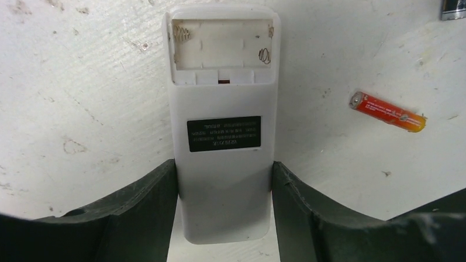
Q1. If you want to line up with the red-orange battery at pixel [367, 104], is it a left or a right move?
A1. Right.

Q2. What's the along-axis gap between the gripper tips and the dark battery at pixel [453, 14]?
A2. 1.9 in.

Q3. Where does the dark battery at pixel [453, 14] sit laterally compared with the fingertips?
A3. 4.6 in to the right.

Q4. Distance from the jaw tips to the red-orange battery at pixel [367, 104] along the approach axis?
A4. 0.8 in.

